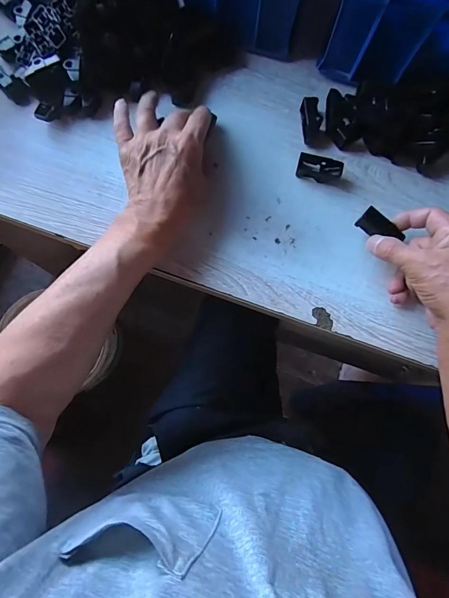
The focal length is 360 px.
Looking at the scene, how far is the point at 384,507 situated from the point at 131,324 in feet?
3.091

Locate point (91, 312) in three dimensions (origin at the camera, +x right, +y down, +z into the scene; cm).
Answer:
(-12.3, 1.2, 33.5)

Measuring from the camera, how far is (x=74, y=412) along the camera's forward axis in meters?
1.157

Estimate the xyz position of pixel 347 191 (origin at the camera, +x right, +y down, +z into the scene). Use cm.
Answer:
(14.1, -12.3, 41.4)

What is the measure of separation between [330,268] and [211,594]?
304 millimetres

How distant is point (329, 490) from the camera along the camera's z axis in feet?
1.179

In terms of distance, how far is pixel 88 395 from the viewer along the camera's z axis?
3.922 ft

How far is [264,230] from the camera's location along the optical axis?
404 mm

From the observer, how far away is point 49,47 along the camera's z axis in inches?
15.64

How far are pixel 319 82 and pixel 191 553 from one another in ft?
1.631

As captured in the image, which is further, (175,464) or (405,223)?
(175,464)

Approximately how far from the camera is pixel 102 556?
258mm

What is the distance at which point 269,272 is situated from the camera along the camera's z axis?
0.394 meters

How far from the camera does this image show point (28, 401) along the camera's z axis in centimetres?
30.6

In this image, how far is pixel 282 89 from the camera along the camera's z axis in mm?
438

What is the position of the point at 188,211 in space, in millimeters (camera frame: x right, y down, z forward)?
(-37, -91, 376)

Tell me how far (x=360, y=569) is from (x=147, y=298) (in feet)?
3.679

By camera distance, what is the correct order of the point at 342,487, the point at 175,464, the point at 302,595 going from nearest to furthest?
the point at 302,595 → the point at 342,487 → the point at 175,464

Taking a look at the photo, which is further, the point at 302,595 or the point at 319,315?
the point at 319,315

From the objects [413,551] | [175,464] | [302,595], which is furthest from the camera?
[413,551]

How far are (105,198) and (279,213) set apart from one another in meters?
0.197

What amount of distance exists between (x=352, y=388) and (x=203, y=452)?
0.496 meters

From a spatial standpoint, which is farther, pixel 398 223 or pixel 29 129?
pixel 29 129
